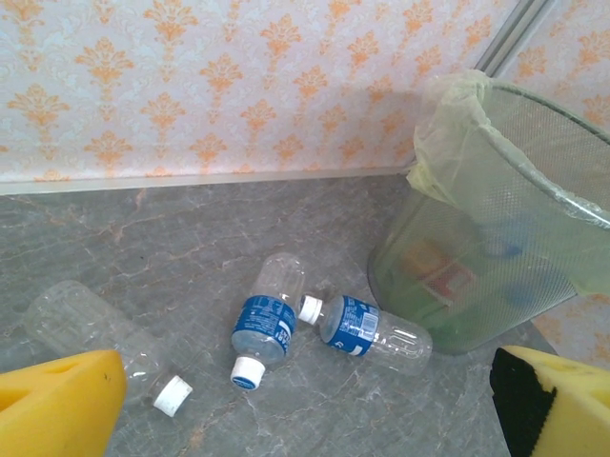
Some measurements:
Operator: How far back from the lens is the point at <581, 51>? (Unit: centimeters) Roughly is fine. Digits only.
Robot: 58
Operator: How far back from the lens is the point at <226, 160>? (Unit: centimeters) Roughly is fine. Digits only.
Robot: 63
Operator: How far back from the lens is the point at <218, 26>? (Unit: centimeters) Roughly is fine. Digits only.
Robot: 46
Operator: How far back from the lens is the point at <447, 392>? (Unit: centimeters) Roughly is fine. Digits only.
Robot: 48
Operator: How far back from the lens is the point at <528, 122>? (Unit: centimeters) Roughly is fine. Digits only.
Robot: 51
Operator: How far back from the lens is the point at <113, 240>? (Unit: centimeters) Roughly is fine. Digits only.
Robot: 47
